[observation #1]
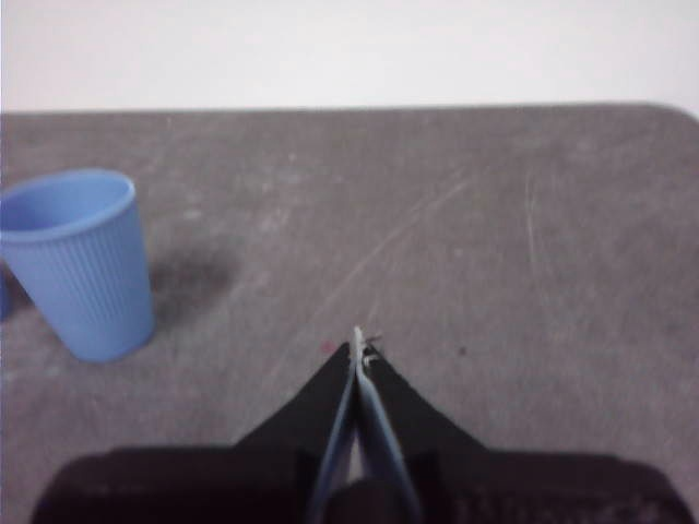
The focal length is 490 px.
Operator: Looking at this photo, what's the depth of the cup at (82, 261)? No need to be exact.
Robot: 266 millimetres
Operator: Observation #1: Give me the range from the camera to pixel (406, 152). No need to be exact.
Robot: 592 millimetres
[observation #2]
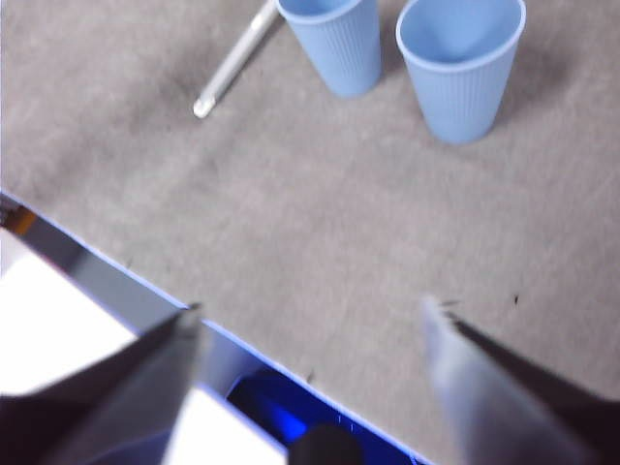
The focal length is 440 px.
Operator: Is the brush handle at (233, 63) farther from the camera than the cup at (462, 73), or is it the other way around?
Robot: the brush handle
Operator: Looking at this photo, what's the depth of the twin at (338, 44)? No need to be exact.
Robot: 354 millimetres
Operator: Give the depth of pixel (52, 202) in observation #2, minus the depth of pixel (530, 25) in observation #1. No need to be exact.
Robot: -158 millimetres
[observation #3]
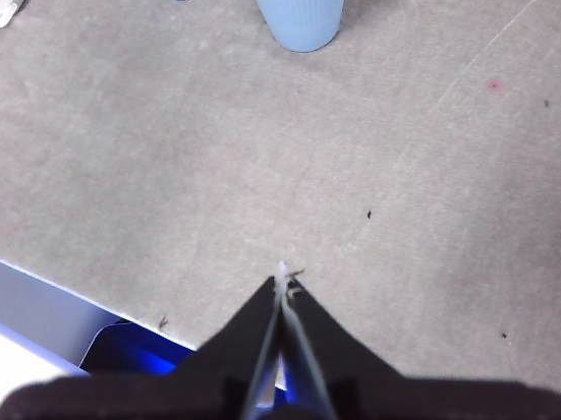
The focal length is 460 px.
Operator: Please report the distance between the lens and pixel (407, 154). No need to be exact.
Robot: 327 millimetres
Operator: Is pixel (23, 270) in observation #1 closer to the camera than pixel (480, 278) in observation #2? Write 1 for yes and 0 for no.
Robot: 1
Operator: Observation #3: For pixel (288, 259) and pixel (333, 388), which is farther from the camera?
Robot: pixel (288, 259)
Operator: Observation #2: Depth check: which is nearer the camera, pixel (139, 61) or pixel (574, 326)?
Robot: pixel (574, 326)
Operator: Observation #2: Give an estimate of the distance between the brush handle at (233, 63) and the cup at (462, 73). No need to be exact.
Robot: 291 millimetres
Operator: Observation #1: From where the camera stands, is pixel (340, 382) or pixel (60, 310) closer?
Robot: pixel (340, 382)
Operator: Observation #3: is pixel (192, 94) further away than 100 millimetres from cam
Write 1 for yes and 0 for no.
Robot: 1
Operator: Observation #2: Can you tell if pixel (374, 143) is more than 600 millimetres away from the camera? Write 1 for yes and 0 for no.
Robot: 0
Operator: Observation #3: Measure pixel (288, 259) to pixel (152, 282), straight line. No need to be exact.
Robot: 100 millimetres
